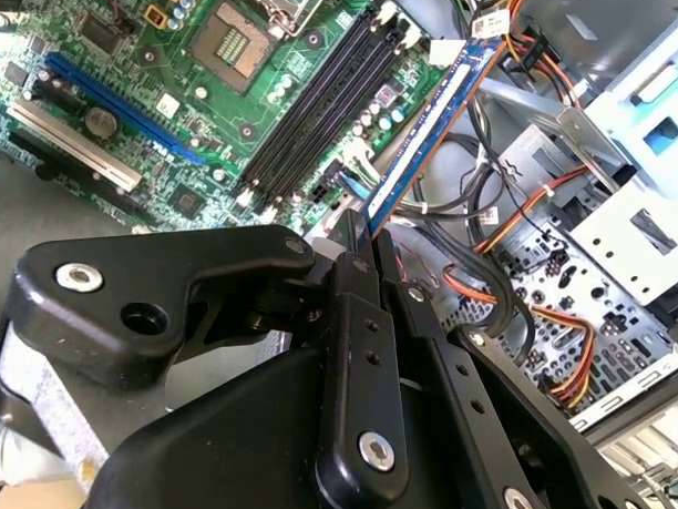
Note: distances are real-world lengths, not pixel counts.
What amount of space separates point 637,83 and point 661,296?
12.7cm

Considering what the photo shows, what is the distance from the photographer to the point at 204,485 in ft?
0.178

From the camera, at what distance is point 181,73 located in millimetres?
287

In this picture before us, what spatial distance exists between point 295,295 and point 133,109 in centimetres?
24.7

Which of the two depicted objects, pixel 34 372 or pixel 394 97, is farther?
pixel 394 97

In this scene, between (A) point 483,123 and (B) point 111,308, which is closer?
(B) point 111,308

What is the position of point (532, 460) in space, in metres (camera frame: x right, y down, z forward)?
(0.039, 0.041, 0.087)

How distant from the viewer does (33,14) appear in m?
0.271

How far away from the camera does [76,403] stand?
0.064 meters

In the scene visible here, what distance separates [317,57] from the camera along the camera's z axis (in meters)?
0.285

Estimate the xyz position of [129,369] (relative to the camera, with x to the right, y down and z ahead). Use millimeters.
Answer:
(-32, 18, 66)

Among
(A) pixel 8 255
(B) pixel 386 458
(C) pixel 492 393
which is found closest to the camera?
(B) pixel 386 458

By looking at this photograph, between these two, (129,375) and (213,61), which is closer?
(129,375)

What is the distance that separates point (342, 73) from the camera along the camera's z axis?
0.285m

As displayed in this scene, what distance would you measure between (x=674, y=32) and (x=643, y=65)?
1.3cm

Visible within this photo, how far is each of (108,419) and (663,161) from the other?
19.6cm

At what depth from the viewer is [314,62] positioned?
28.6 cm

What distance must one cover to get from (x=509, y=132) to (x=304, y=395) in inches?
10.81

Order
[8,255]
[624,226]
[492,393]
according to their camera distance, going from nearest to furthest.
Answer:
[492,393] < [624,226] < [8,255]

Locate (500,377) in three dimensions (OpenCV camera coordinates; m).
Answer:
(0.037, 0.028, 0.100)

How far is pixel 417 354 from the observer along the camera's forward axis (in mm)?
100

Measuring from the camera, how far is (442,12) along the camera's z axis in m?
0.279

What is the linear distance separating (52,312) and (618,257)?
0.694 ft
